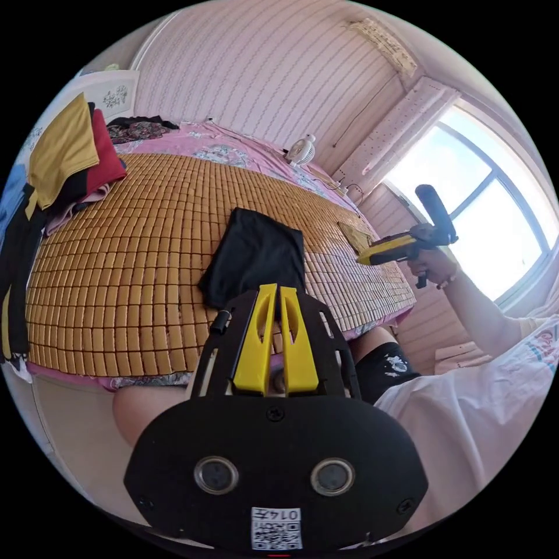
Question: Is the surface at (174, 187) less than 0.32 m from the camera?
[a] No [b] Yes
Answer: a

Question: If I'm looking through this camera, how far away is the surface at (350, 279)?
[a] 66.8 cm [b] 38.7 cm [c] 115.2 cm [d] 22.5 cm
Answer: a

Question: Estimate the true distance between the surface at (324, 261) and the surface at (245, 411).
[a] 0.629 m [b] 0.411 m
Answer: a

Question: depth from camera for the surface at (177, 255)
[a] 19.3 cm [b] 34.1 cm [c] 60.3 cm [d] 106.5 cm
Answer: b

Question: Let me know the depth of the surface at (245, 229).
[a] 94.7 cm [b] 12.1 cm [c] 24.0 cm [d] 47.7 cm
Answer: d

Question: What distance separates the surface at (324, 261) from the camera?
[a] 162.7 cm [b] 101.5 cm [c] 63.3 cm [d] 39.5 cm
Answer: c

